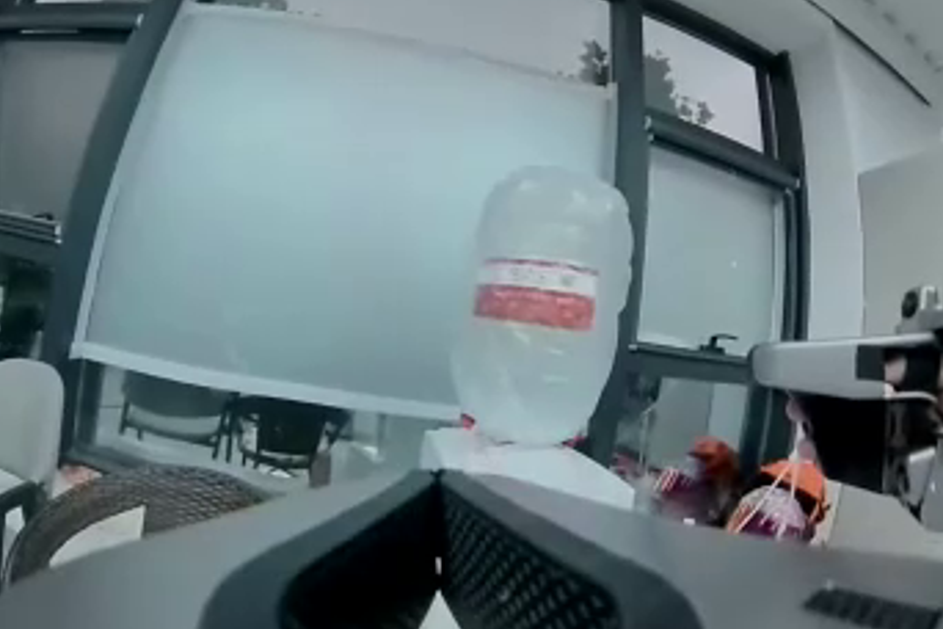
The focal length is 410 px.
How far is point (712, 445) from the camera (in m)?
1.533
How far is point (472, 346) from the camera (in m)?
0.665
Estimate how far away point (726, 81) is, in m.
1.562
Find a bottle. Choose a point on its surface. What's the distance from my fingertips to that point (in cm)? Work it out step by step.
Where the fingertips would meet: pixel (457, 460), depth: about 11.0 cm
Bottle: pixel (533, 357), depth: about 60.1 cm
Ahead = object depth - fingertip depth = 60.1 - 11.0 = 49.1 cm
Right of the fingertips: about 14.7 cm
Down from the fingertips: about 7.8 cm
Straight-line distance = sqrt(ahead^2 + right^2 + down^2) = sqrt(49.1^2 + 14.7^2 + 7.8^2) = 51.8 cm
